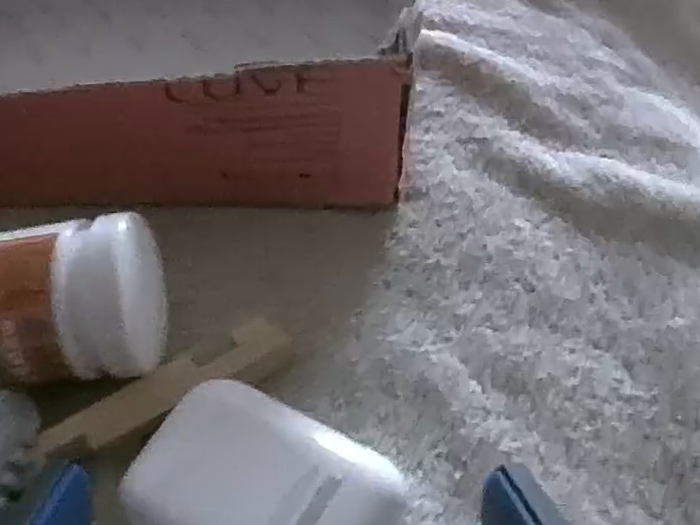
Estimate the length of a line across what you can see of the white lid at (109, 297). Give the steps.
Physical size ≈ 3.7 cm
Edge pixels: (101, 215), (117, 376)
Size in the image = √((117 − 101)² + (376 − 215)²) = 162 px
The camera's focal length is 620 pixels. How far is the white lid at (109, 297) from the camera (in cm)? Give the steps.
Depth = focal length × physical size ÷ size in the image = 620 × 3.7 ÷ 162 = 14.2 cm
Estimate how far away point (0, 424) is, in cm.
13.3
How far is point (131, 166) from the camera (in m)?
0.180
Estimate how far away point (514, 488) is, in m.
0.096
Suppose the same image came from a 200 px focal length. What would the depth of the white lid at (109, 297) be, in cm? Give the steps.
Depth = focal length × physical size ÷ size in the image = 200 × 3.7 ÷ 162 = 4.6 cm
